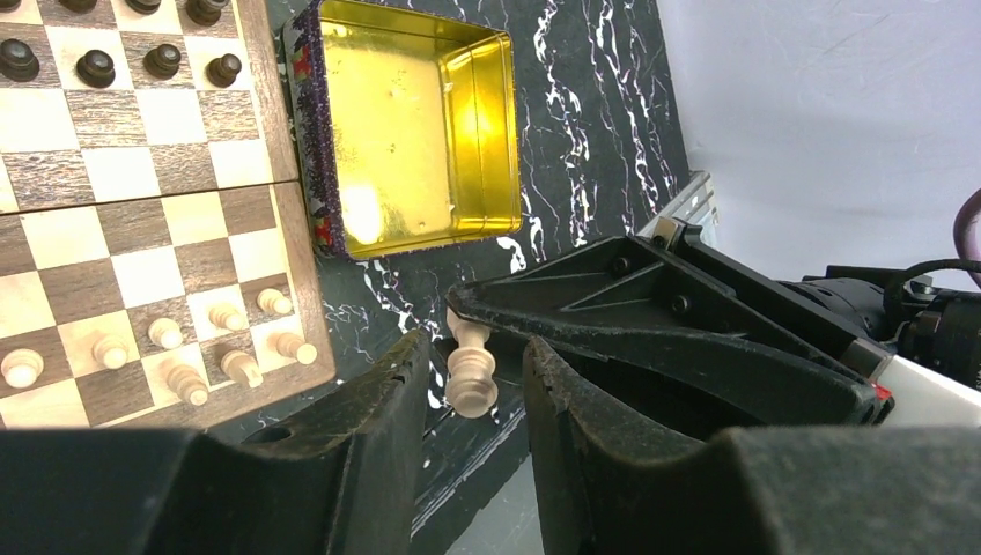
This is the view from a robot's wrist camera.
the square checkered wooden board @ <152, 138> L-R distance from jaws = 18.1 centimeters left
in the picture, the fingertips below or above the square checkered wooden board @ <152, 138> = below
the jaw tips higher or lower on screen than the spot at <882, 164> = lower
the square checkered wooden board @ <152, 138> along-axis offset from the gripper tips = 15.6 centimeters
